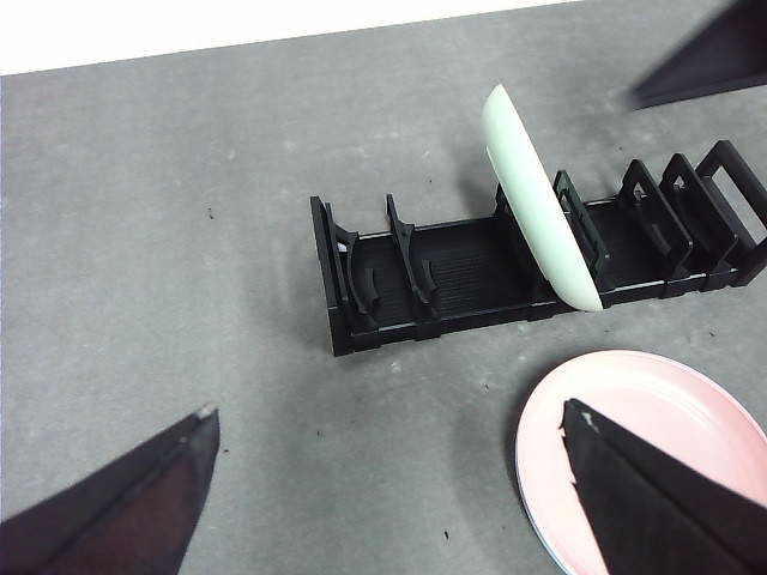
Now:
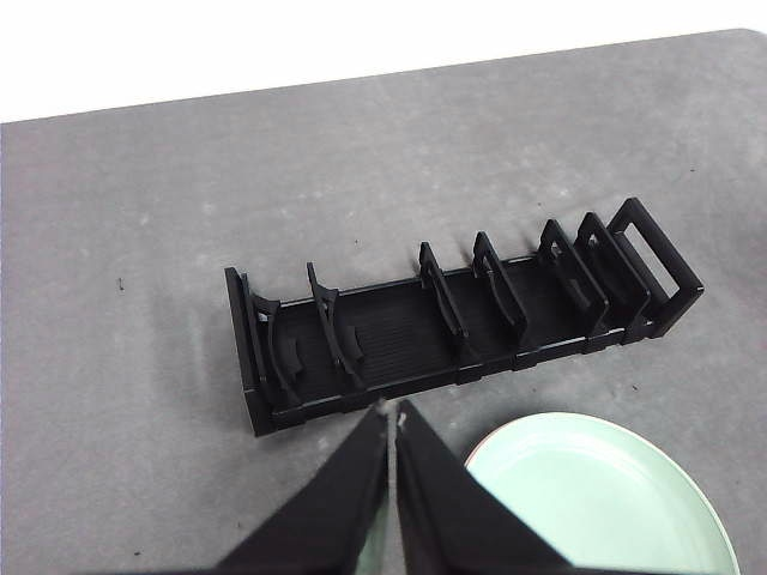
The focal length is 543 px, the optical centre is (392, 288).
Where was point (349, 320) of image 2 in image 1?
[423, 254]
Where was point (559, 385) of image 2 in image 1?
[632, 327]
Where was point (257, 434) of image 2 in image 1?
[335, 354]
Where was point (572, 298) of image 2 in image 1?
[652, 241]
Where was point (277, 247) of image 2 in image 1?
[354, 184]
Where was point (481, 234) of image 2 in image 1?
[561, 172]
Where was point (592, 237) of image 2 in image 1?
[678, 181]
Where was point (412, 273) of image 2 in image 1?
[487, 213]
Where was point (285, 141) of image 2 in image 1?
[363, 83]
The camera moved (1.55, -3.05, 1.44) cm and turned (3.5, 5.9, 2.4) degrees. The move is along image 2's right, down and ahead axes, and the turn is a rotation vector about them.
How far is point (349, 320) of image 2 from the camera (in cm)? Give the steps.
In image 1: (423, 254)
Lens distortion: small
Without the rotation = (423, 254) rotated by (-3.5, -5.9, -2.4) degrees = (366, 287)
Shift in y = 287 - 320 = -33 px
Pixels from centre = 287 - 288 = -1 px
Depth = (focal length · move down - pixels from centre · move ahead) / shift = (543 · (-3.05) - (-1) · 1.44) / (-33) = (-1656.15 - (-1.44)) / (-33) = -1654.71 / (-33) = 50.1 cm
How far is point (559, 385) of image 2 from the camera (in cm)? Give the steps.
In image 1: (632, 327)
Lens distortion: small
Without the rotation = (632, 327) rotated by (-3.5, -5.9, -2.4) degrees = (571, 350)
Shift in y = 350 - 385 = -35 px
Pixels from centre = 350 - 288 = 62 px
Depth = (focal length · move down - pixels from centre · move ahead) / shift = (543 · (-3.05) - 62 · 1.44) / (-35) = (-1656.15 - 89.28) / (-35) = -1745.43 / (-35) = 49.9 cm
